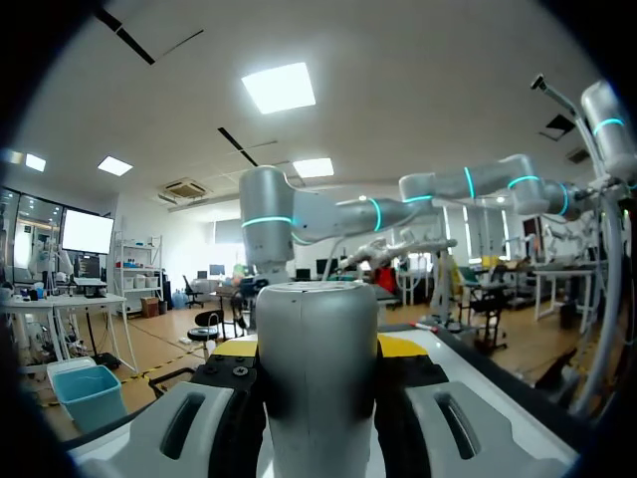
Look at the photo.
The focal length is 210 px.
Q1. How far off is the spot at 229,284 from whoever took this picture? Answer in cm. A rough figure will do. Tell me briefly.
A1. The range from the camera to the spot at 229,284 is 217 centimetres.

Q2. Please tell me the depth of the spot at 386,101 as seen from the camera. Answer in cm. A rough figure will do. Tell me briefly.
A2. The camera is separated from the spot at 386,101 by 177 centimetres.

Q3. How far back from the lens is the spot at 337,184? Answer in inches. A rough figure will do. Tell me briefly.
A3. Relative to the camera, the spot at 337,184 sits at a depth of 159 inches.

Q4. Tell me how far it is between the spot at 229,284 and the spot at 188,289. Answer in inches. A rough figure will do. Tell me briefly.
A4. The distance separating the spot at 229,284 and the spot at 188,289 is roughly 136 inches.

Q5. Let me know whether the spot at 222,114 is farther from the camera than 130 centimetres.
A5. yes

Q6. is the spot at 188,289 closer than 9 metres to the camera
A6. yes

